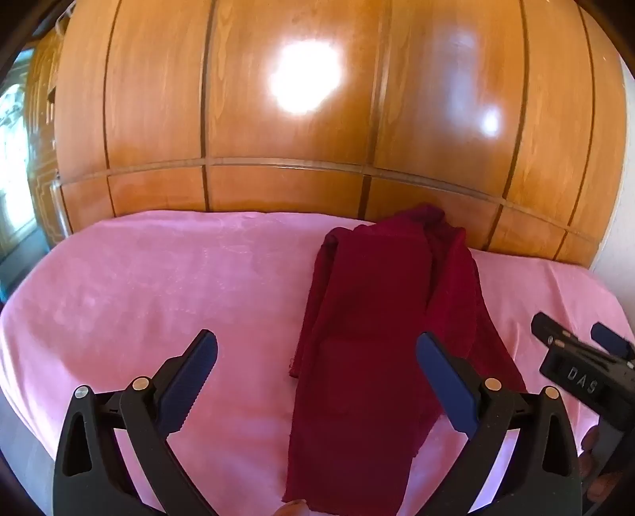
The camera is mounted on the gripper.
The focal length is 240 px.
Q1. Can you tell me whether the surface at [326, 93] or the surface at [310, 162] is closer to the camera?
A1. surface at [326, 93]

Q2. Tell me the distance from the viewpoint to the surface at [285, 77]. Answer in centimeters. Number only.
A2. 39.3

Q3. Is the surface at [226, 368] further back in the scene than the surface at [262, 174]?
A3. No.

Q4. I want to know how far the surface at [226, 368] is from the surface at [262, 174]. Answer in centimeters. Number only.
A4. 43.8

